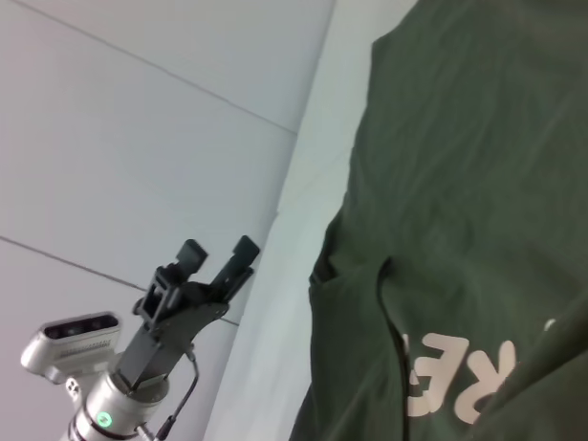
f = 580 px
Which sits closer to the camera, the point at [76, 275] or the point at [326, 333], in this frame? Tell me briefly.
That's the point at [326, 333].
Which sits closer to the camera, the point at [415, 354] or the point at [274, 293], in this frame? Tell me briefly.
That's the point at [415, 354].
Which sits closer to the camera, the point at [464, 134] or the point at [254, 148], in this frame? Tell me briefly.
That's the point at [464, 134].
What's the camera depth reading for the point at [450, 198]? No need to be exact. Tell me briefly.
Estimated at 17 inches.
